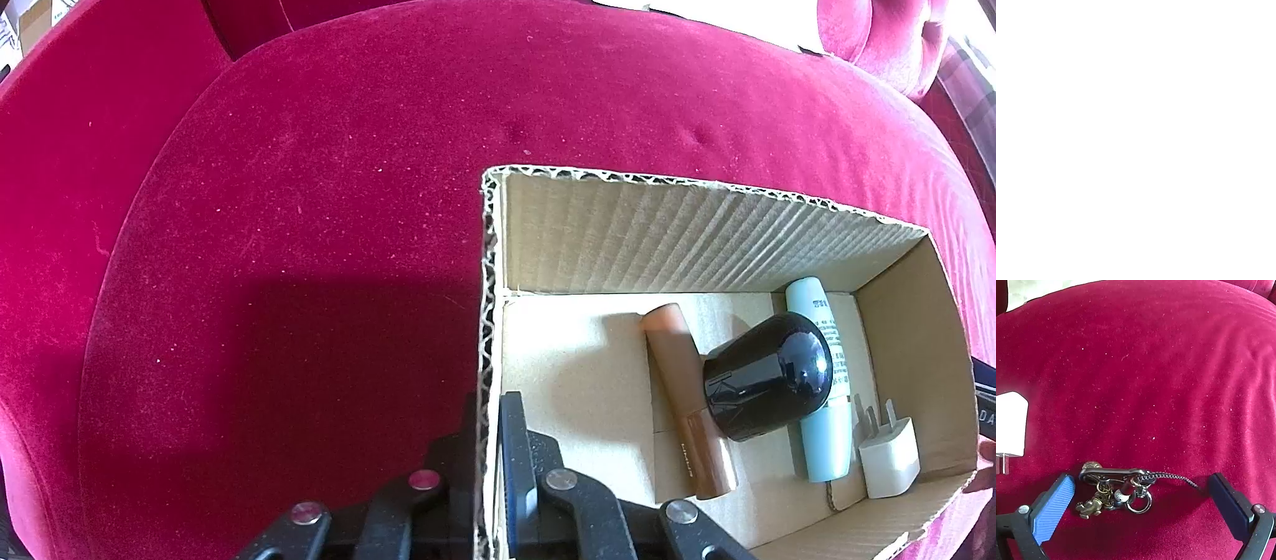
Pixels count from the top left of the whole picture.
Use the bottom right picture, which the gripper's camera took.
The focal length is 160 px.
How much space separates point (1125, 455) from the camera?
0.112m

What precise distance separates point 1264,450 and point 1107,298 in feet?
0.875

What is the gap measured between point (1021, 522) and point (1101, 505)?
5.5 centimetres

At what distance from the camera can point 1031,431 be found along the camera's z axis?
0.118 m

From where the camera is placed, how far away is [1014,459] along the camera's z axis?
0.110 m

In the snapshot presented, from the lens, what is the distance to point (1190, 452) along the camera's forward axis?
0.112 m

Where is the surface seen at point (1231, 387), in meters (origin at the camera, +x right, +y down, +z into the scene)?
(0.088, -0.031, 0.130)

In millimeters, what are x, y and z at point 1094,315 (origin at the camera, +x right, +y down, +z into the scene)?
(-52, -128, 165)

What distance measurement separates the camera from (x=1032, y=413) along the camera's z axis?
0.124 m

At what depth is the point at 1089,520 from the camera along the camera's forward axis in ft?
0.315

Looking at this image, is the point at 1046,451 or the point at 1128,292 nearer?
the point at 1046,451

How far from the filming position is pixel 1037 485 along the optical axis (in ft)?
0.340

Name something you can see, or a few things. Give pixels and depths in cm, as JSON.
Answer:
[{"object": "keychain", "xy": [1117, 490], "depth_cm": 9.5}, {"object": "white charger", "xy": [1005, 427], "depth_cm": 9.8}, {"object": "red velvet seat", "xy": [1172, 376], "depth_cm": 13.2}]

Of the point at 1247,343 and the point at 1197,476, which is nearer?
the point at 1197,476

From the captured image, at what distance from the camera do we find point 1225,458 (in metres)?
0.110

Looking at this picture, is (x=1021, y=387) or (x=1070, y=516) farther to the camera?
(x=1021, y=387)

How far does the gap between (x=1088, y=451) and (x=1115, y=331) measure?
0.122 metres

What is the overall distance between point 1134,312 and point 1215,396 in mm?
135
